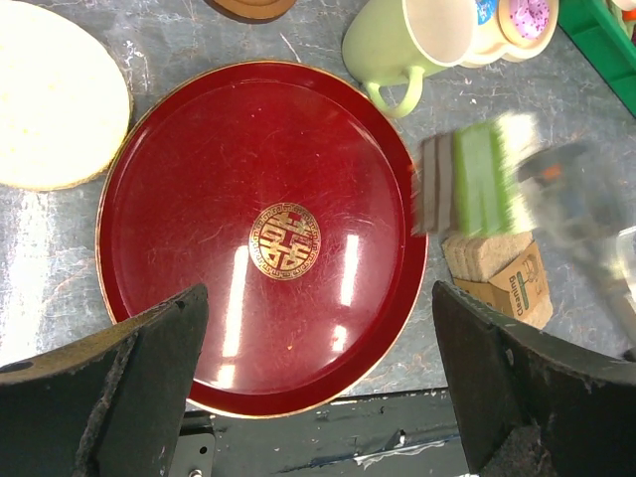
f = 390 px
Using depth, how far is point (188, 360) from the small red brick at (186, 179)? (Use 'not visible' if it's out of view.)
not visible

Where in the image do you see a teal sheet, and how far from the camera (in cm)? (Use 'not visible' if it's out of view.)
not visible

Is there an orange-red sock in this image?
no

